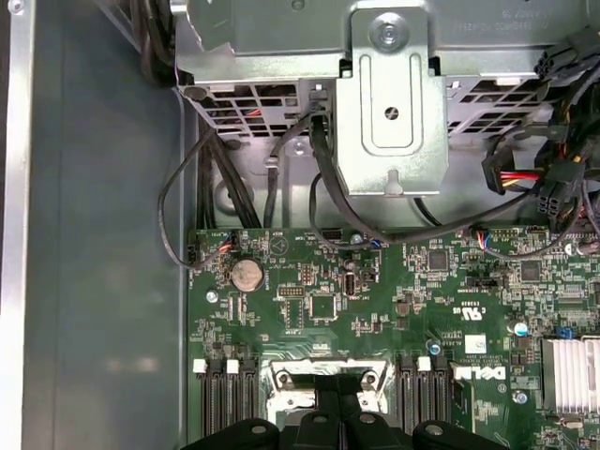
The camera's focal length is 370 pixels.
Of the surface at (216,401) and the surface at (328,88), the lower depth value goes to the surface at (328,88).
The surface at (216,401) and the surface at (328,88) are 199 mm apart.
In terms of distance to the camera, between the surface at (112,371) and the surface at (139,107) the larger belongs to the surface at (139,107).
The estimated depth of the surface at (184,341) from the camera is 239 mm.
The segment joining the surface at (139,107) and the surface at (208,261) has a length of 96 mm.
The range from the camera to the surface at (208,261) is 230 mm.
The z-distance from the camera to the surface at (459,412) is 215 mm.
